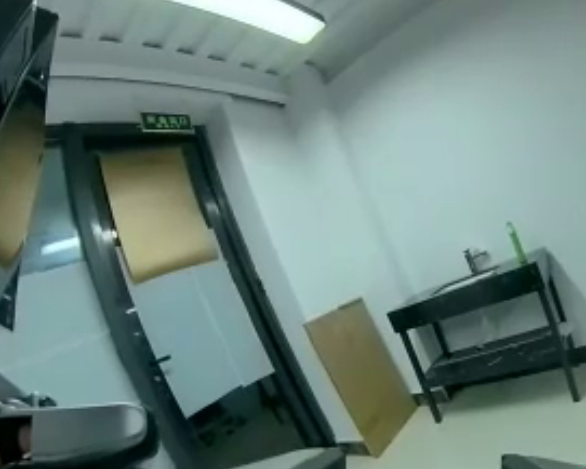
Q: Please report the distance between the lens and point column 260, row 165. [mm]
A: Looks like 2421 mm.
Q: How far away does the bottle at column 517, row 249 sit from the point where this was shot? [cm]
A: 140.1 cm.
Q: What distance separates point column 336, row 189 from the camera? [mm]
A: Approximately 2492 mm.
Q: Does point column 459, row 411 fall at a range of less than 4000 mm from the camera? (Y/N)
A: Y
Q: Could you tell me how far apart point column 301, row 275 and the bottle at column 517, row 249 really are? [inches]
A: Close to 53.8 in.
